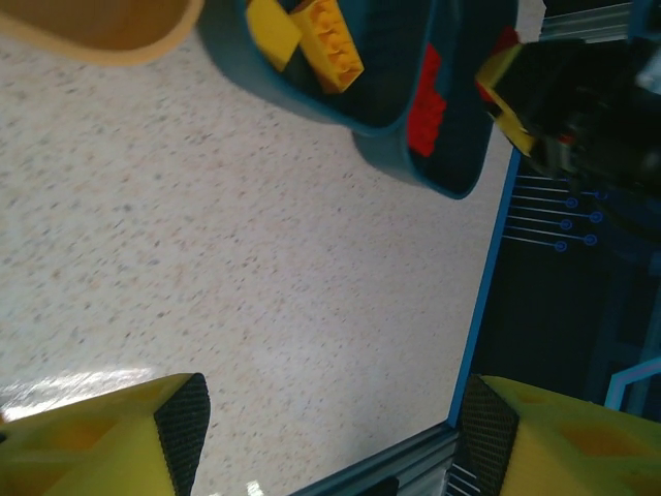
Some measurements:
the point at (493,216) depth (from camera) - 0.652 m
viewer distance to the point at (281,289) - 0.342 m
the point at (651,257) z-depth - 0.581 m
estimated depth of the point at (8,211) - 0.196 m
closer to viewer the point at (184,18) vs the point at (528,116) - The point at (184,18)
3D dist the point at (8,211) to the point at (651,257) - 0.737 m
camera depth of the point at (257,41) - 0.240 m
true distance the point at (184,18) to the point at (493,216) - 0.581 m
